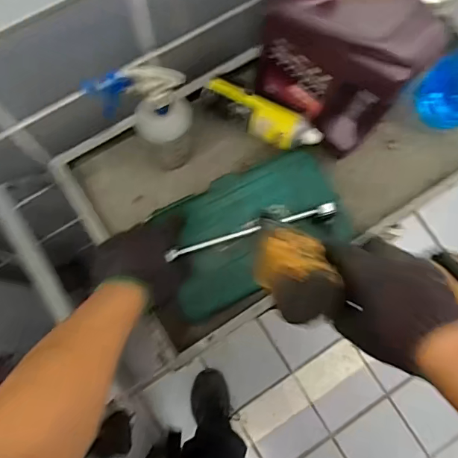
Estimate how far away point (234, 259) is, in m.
0.635
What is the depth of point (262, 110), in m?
0.639
